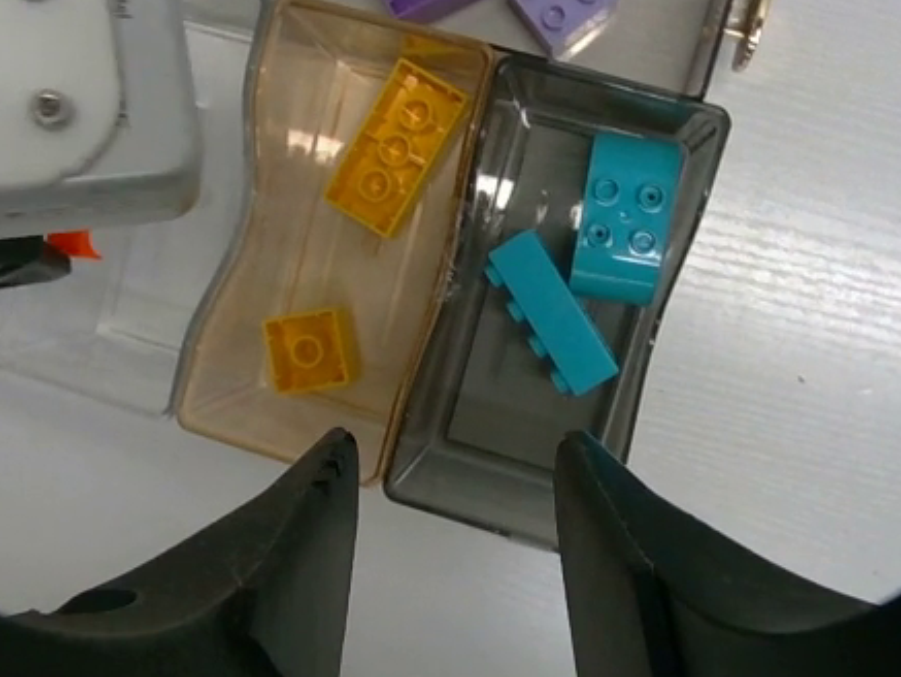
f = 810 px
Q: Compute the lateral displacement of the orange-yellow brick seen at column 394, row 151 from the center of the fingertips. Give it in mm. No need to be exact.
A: Left: 25 mm
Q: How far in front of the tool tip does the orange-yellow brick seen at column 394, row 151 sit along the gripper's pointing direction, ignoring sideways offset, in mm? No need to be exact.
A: 185 mm
